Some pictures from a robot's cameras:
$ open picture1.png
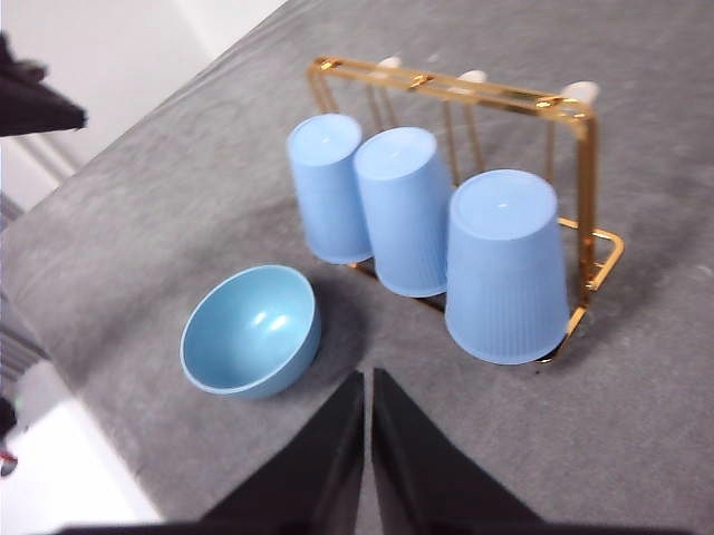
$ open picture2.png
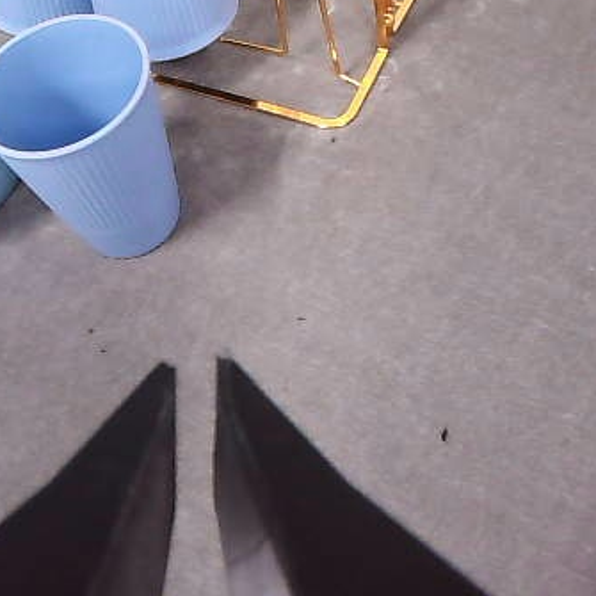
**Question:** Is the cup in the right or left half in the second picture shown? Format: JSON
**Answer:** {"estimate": "left"}

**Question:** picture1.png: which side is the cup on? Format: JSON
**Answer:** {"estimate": "right"}

